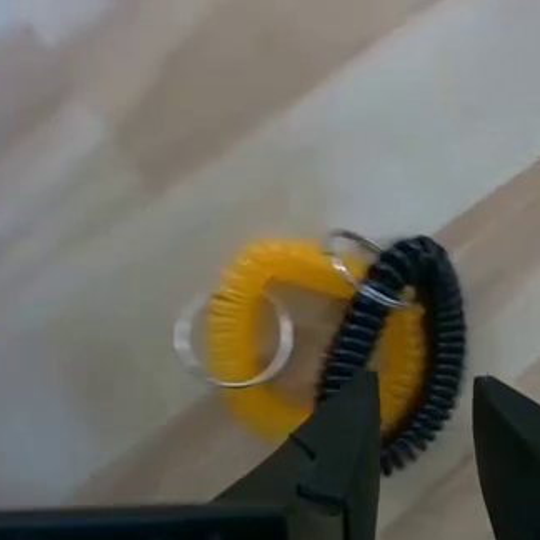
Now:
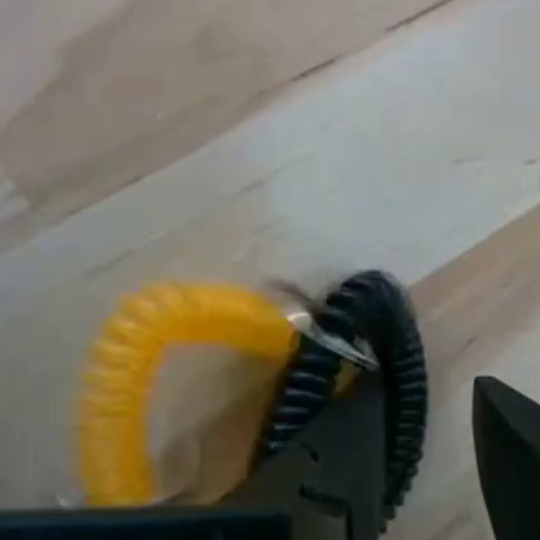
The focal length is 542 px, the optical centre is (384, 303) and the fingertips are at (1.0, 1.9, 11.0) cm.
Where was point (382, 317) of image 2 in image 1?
[426, 269]
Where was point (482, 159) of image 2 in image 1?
[497, 116]
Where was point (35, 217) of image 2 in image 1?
[148, 189]
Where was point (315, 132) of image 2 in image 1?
[358, 104]
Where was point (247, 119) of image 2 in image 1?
[304, 97]
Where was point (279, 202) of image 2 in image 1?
[333, 164]
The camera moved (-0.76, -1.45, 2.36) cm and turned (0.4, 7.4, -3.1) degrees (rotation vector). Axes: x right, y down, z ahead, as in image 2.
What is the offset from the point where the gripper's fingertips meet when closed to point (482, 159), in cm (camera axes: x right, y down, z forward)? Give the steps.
In image 1: (497, 116)
Lens distortion: small
With the camera's turn undone = (497, 116) rotated by (-0.4, -7.4, 3.1) degrees = (435, 128)
Parallax in x = 435 - 482 = -47 px
Pixels from centre = 435 - 384 = 51 px
Depth = (focal length · move right - pixels from centre · move ahead) / parallax = (542 · (-0.76) - 51 · 2.36) / (-47) = (-411.92 - 120.36) / (-47) = -532.28 / (-47) = 11.3 cm
Right of the camera = (x - centre x) · depth / focal length = (482 - 384) · 11.3 / 542 = 2.0 cm
Down from the camera = (y - centre y) · depth / focal length = (159 - 303) · 11.3 / 542 = -3.0 cm
Offset = (right, down, depth) - fingertips = (2.0, -3.0, 11.3) - (1.0, 1.9, 11.0) = (1.0, -4.9, 0.3) cm
Between the fingers? no
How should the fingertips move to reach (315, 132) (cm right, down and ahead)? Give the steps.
In image 1: (358, 104)
Lens distortion: small
With the camera's turn undone = (358, 104) rotated by (-0.4, -7.4, 3.1) degrees = (298, 103)
Parallax in y = 103 - 132 = -29 px
Pixels from centre = 103 - 303 = -200 px
Depth = (focal length · move down - pixels from centre · move ahead) / parallax = (542 · (-1.45) - (-200) · 2.36) / (-29) = (-785.9 - (-472)) / (-29) = -313.9 / (-29) = 10.8 cm
Right of the camera = (x - centre x) · depth / focal length = (315 - 384) · 10.8 / 542 = -1.4 cm
Down from the camera = (y - centre y) · depth / focal length = (132 - 303) · 10.8 / 542 = -3.4 cm
Offset = (right, down, depth) - fingertips = (-1.4, -3.4, 10.8) - (1.0, 1.9, 11.0) = (-2.4, -5.3, -0.2) cm
Between the fingers? no
